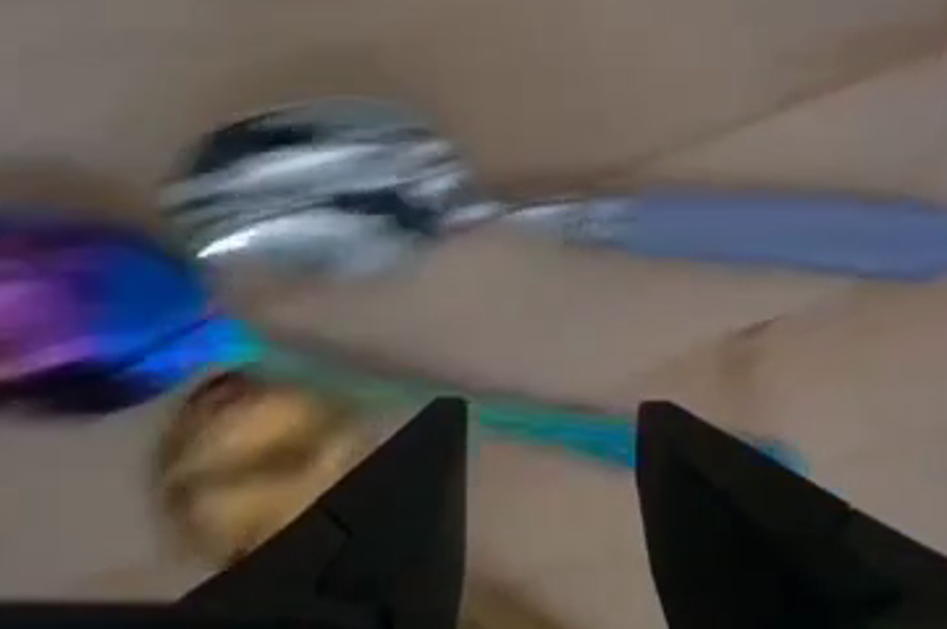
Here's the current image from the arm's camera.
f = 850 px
### Suppose someone nudged the blue-grey handle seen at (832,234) closer to the gripper. In the camera's view, would it shift right or left?
Left.

### Scanning the photo from its left edge to its right, does the centre come after or before the blue-grey handle?
Before.

